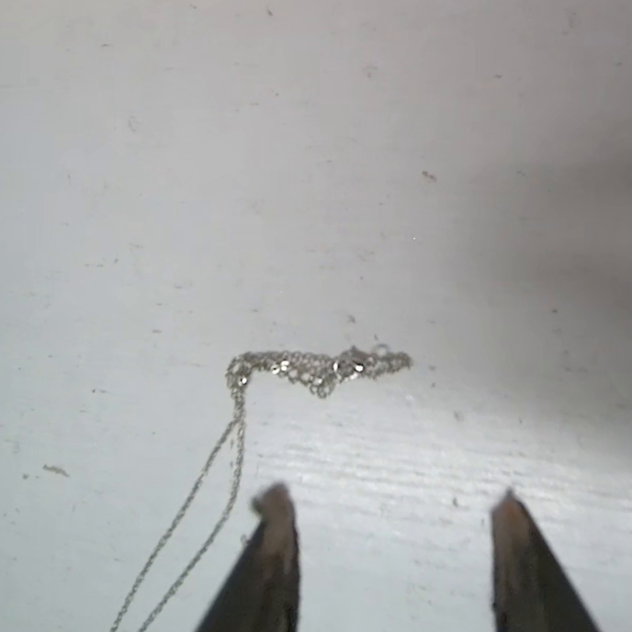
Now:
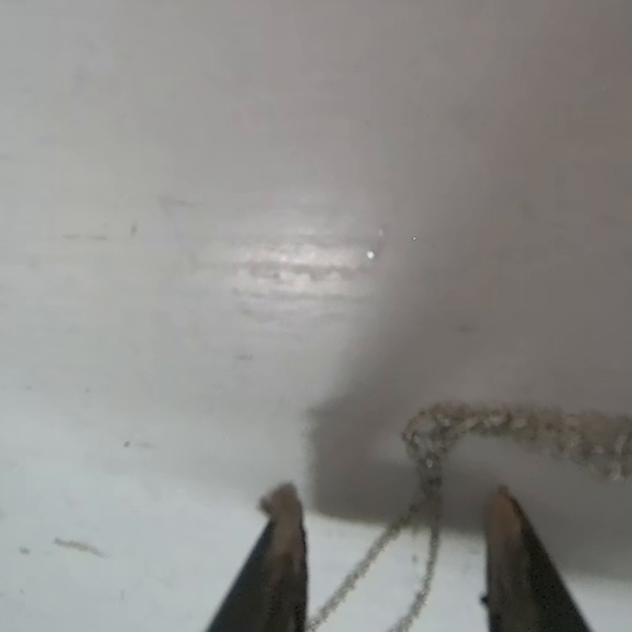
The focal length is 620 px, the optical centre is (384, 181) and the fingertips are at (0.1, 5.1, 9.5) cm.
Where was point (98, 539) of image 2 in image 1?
[67, 463]
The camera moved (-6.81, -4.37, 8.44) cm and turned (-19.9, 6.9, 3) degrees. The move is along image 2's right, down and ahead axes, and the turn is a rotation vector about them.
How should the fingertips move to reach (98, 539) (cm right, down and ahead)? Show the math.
Same point in image 1: (67, 463)
Lens distortion: small
With the camera's turn undone = (67, 463) rotated by (19.9, -6.9, -3) degrees = (12, 258)
Parallax in y = 258 - 539 = -281 px
Pixels from centre = 258 - 181 = 77 px
Depth = (focal length * move down - pixels from centre * move ahead) / parallax = (620 * (-4.37) - 77 * 8.44) / (-281) = (-2709.4 - 649.88) / (-281) = -3359.28 / (-281) = 12.0 cm
Right of the camera ~ -5.6 cm
Down from the camera ~ 6.5 cm
From the fingertips = (right, down, depth) - fingertips = (-5.6, 6.5, 12.0) - (0.1, 5.1, 9.5) = (-5.7, 1.4, 2.5) cm
Would closing now pinch that exact spot? no
